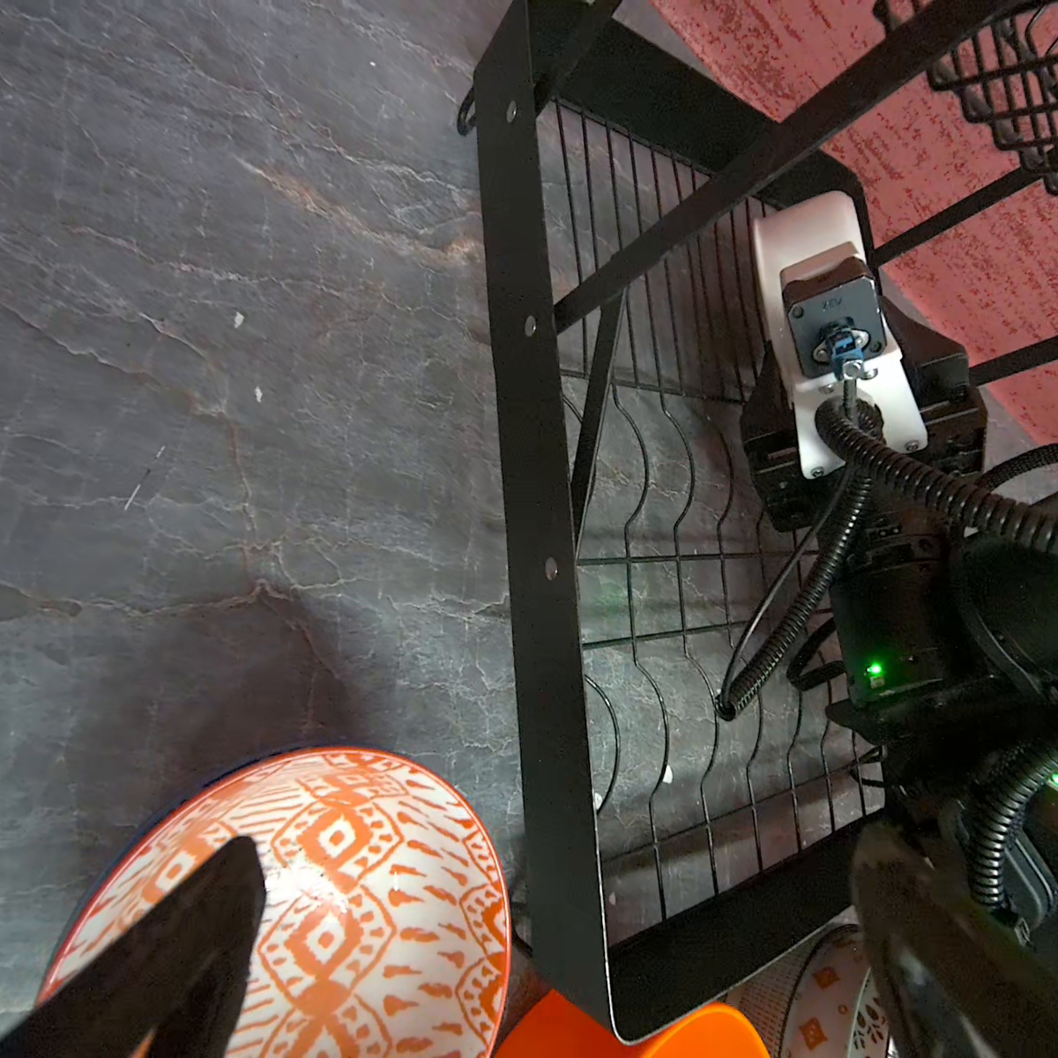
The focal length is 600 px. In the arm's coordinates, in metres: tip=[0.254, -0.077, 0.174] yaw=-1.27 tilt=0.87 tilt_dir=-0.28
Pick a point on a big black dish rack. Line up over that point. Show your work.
Big black dish rack: at (691, 821)
Spot straight below the gripper: (360, 778)
Error right in the picture ≈ 0.202 m
Error up in the picture ≈ -0.045 m
Picture right, in the arm's axes = (cos(yaw), sin(yaw)) = (cos(-1.27), sin(-1.27)) = (0.296, -0.955)
Picture up, in the arm's axes = (-sin(yaw), cos(yaw)) = (0.955, 0.296)
Move = error right * picture right + error up * picture up = 0.202 * (0.296, -0.955) + (-0.045) * (0.955, 0.296) = (0.017, -0.206) m
Goal = tip + move = (0.254, -0.077) + (0.017, -0.206) = (0.271, -0.283) m
Length of the move = sqrt(0.017^2 + (-0.206)^2) = 0.207 m
Already lined up (within 0.02 m)? 0.207 >= 0.02, so no
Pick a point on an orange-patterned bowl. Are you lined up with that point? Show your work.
Orange-patterned bowl: at (380, 953)
Spot straight below the gripper: (360, 778)
Error right in the picture ≈ 0.020 m
Error up in the picture ≈ -0.057 m
Picture right, in the arm's axes = (cos(yaw), sin(yaw)) = (cos(-1.27), sin(-1.27)) = (0.296, -0.955)
Picture up, in the arm's axes = (-sin(yaw), cos(yaw)) = (0.955, 0.296)
Move = error right * picture right + error up * picture up = 0.020 * (0.296, -0.955) + (-0.057) * (0.955, 0.296) = (-0.049, -0.036) m
Goal = tip + move = (0.254, -0.077) + (-0.049, -0.036) = (0.205, -0.113) m
Length of the move = sqrt((-0.049)^2 + (-0.036)^2) = 0.061 m
Lined up (within 0.02 m)? 0.061 >= 0.02, so no
